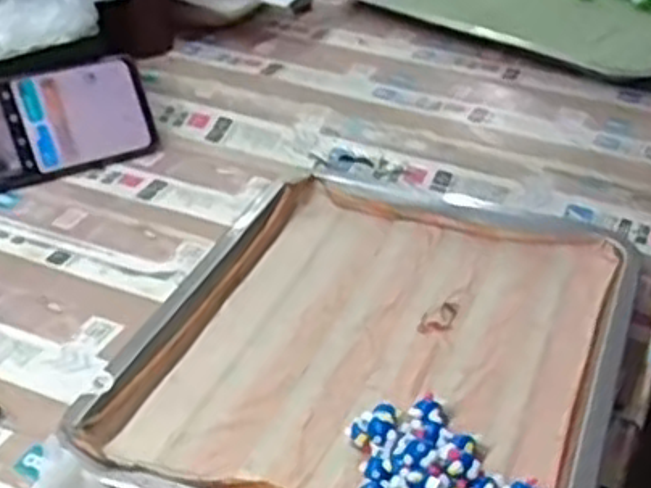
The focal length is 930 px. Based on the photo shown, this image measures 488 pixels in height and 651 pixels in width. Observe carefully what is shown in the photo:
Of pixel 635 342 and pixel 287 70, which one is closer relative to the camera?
pixel 635 342

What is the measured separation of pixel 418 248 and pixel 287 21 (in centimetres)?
33.5

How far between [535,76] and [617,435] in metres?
0.39

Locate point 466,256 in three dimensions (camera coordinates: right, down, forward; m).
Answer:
(0.095, 0.009, 0.619)

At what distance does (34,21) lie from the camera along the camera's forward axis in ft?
2.27

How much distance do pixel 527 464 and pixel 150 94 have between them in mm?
452

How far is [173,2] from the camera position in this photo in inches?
32.44

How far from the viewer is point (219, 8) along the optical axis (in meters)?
0.81

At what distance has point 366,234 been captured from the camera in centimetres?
63.6

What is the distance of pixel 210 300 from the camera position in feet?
1.88

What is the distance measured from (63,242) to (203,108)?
0.597ft

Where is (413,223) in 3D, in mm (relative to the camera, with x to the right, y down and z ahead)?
(62, -15, 648)

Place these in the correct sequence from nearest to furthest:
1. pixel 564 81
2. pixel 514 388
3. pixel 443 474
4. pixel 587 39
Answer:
pixel 443 474
pixel 514 388
pixel 564 81
pixel 587 39

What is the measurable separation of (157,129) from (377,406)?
0.34 metres

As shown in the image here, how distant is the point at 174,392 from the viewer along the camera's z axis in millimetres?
519

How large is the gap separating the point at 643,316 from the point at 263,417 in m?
0.25

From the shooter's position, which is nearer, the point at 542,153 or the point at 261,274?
the point at 261,274

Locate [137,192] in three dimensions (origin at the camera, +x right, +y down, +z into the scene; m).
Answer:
(-0.136, -0.037, 0.690)

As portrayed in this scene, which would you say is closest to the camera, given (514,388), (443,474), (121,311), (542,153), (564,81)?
(443,474)

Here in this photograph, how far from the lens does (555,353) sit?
1.782ft

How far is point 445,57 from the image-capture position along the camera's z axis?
0.81 metres

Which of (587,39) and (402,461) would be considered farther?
(587,39)

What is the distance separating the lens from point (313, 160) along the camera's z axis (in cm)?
72.0
